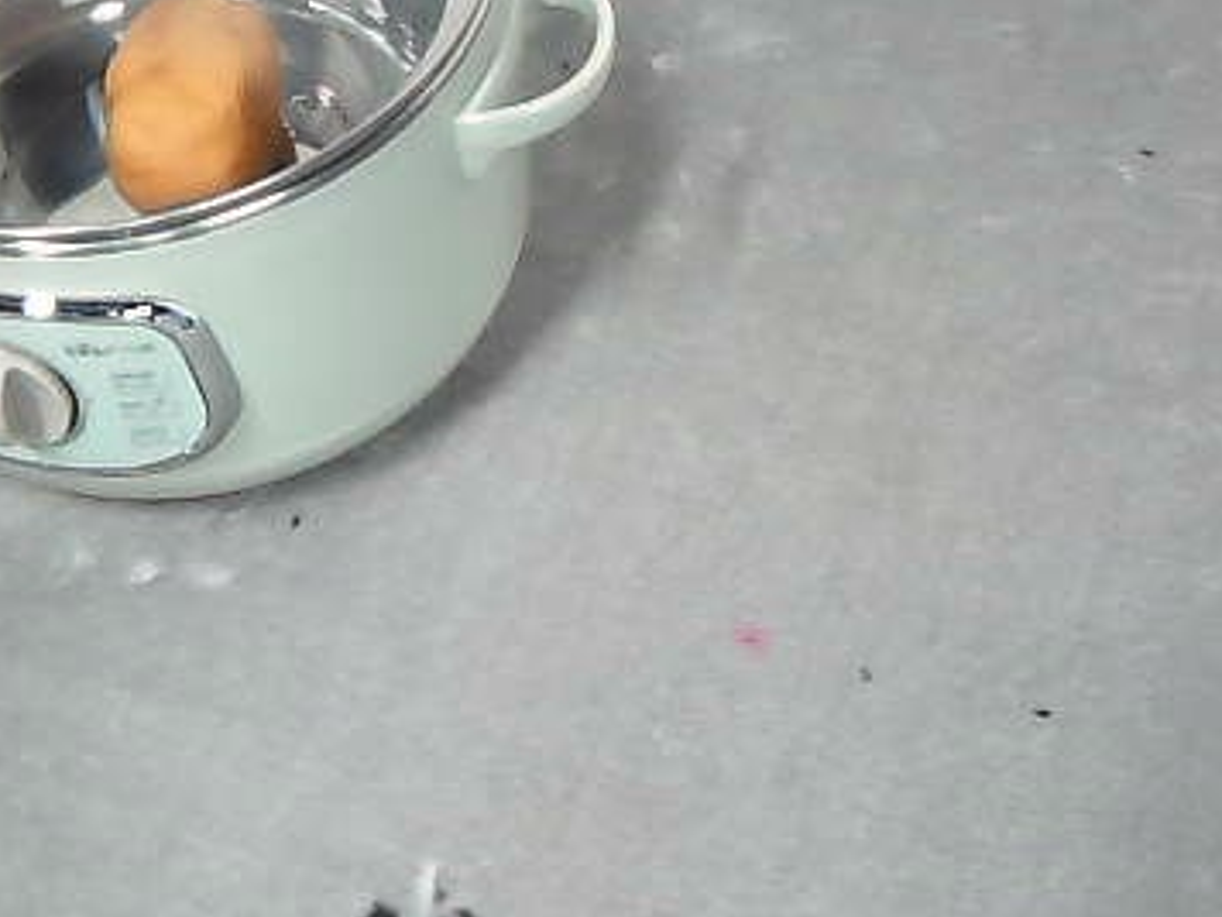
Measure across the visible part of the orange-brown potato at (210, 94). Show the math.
Physical size ≈ 5.7 cm
Opposite edges: (108, 107), (281, 85)
Apparent size = √((281 − 108)² + (107 − 85)²) = 174 px
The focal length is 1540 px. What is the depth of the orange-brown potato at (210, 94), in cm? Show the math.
Depth = focal length × physical size ÷ apparent size = 1540 × 5.7 ÷ 174 = 50.4 cm
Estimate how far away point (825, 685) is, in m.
0.486
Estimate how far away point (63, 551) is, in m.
0.534
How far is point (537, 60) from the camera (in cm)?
49.0
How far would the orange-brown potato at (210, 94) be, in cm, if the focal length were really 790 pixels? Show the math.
Depth = focal length × physical size ÷ apparent size = 790 × 5.7 ÷ 174 = 25.9 cm
